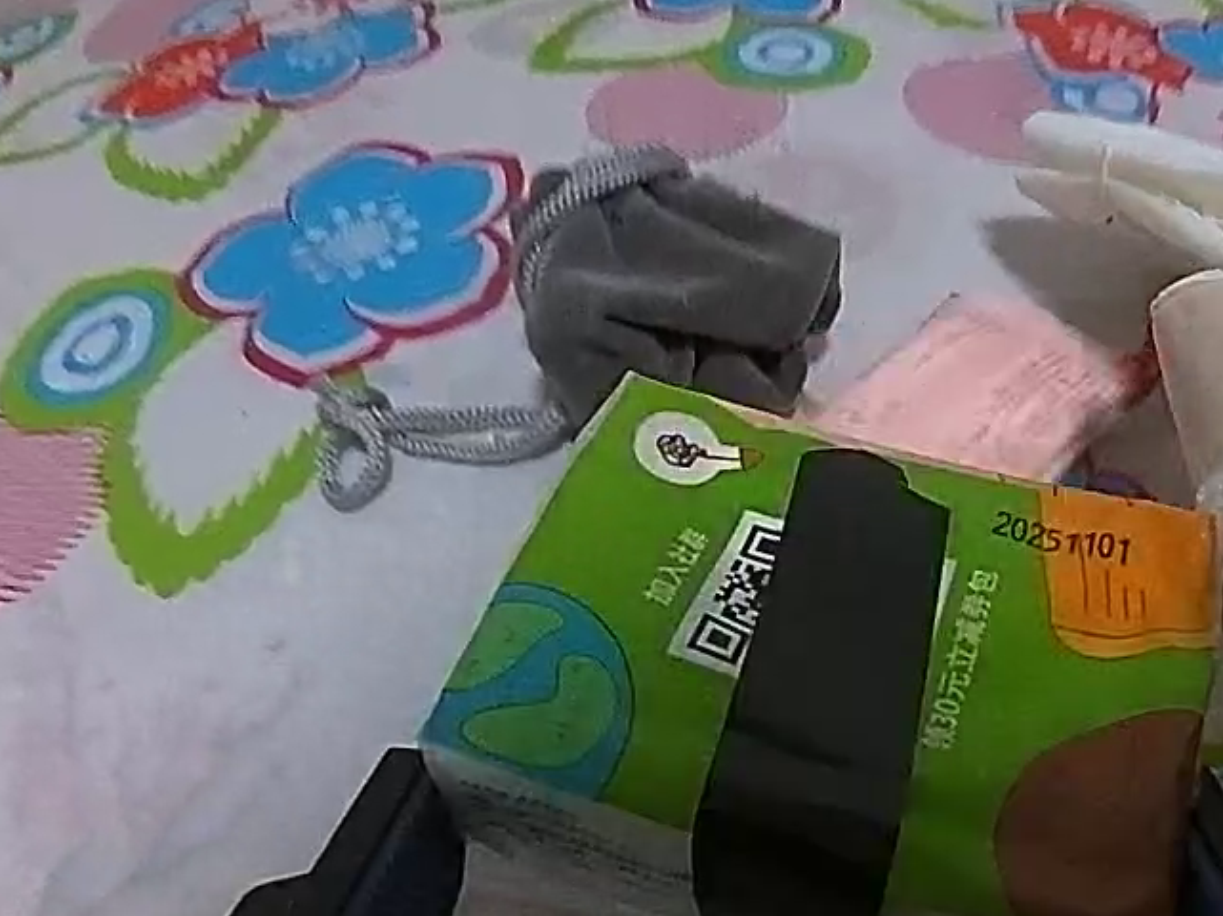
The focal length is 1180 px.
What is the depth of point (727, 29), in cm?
34.3
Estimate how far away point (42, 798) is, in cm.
15.6
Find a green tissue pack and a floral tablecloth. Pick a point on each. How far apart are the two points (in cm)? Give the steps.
Green tissue pack: at (876, 657), depth ≈ 11.3 cm
Floral tablecloth: at (10, 657), depth ≈ 17.5 cm
Gap in the image plane ≈ 14.9 cm
Depth gap = 17.5 - 11.3 = 6.2 cm
Distance = sqrt(gap in the image plane^2 + depth gap^2) = sqrt(14.9^2 + 6.2^2) = 16.1 cm
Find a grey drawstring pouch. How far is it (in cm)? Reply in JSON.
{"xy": [668, 273], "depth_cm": 20.0}
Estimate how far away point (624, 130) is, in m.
0.296
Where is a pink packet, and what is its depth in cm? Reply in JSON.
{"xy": [991, 380], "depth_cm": 20.9}
